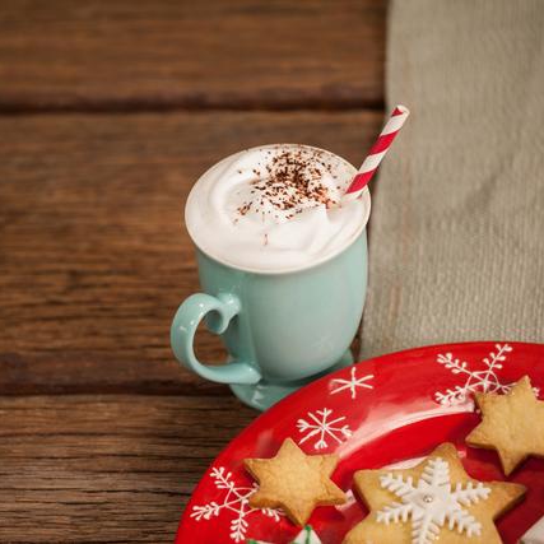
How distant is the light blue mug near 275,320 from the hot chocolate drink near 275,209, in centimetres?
~5.2 cm

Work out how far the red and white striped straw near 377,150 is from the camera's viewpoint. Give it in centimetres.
~58.7 cm

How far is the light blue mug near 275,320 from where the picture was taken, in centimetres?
~58.9 cm

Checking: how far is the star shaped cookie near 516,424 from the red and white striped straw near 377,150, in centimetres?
~14.1 cm

